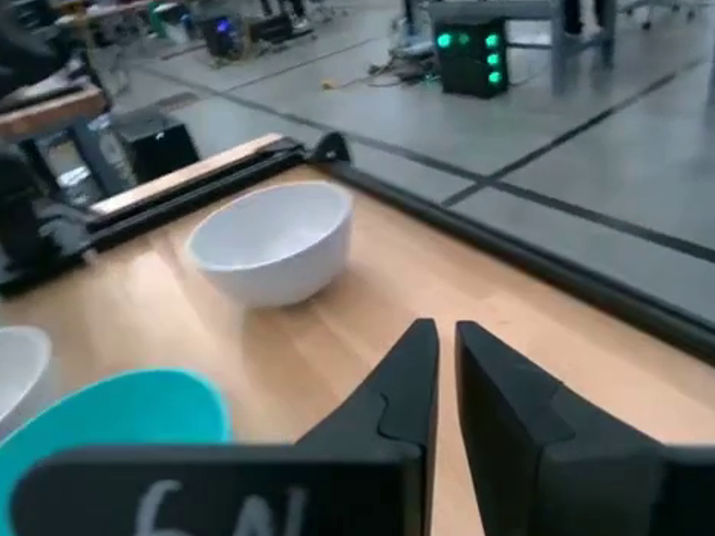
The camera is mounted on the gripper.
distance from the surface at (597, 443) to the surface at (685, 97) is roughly 3.457 meters
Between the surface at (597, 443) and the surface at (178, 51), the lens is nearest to the surface at (597, 443).
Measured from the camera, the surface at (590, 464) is 0.049 meters away.
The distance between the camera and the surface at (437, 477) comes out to 0.284 meters.
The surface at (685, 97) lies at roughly 2.742 meters from the camera.
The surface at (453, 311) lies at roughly 0.399 meters from the camera.
